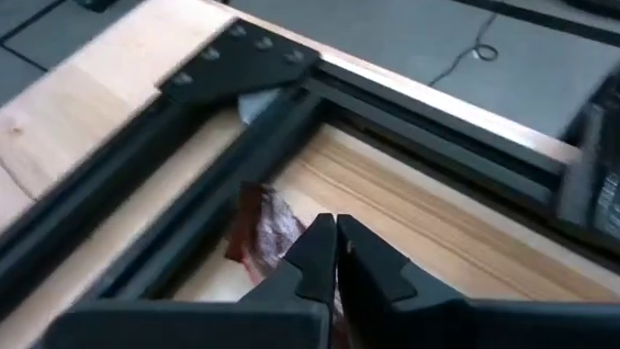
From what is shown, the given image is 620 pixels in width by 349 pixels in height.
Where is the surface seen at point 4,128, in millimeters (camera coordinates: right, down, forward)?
(-183, -27, 208)

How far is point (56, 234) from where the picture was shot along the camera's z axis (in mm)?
152

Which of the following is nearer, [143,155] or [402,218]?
[402,218]

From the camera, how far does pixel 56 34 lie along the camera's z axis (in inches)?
69.64

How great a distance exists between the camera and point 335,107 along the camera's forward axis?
16.4cm

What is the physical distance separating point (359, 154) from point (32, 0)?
261.6cm

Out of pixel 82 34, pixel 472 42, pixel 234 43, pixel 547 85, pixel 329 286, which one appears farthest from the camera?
pixel 82 34

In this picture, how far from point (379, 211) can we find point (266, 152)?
0.06 metres

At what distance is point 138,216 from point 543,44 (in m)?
1.57

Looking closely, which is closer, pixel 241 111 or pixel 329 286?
pixel 329 286

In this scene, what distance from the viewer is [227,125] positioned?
6.98 inches

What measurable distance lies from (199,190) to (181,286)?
0.04 meters

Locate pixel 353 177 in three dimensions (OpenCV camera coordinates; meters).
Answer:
(0.020, 0.001, 0.161)

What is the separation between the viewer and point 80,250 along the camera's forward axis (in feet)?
0.51

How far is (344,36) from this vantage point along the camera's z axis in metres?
1.48

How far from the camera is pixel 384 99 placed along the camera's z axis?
0.16 m

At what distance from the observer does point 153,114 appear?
0.17m

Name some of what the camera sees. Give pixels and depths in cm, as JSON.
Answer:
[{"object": "dark reddish-brown wrapper", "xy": [262, 225], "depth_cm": 13.3}]
